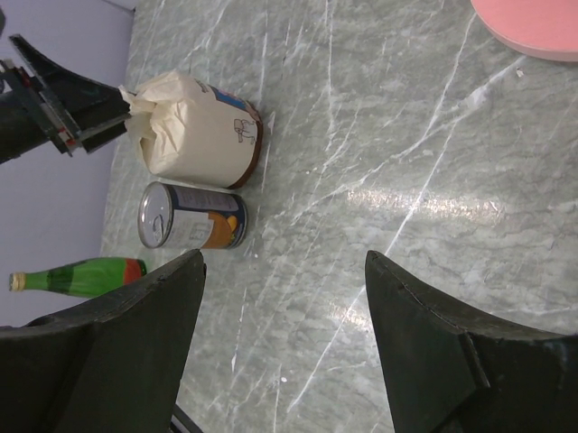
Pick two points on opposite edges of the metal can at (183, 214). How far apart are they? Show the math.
True size ≈ 12.4 cm
Endpoints: (139, 214), (247, 216)
Size in pixels = √((247 - 139)² + (216 - 214)²) = 108 px
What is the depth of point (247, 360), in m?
0.427
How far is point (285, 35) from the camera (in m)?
0.430
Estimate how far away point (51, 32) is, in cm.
69.3
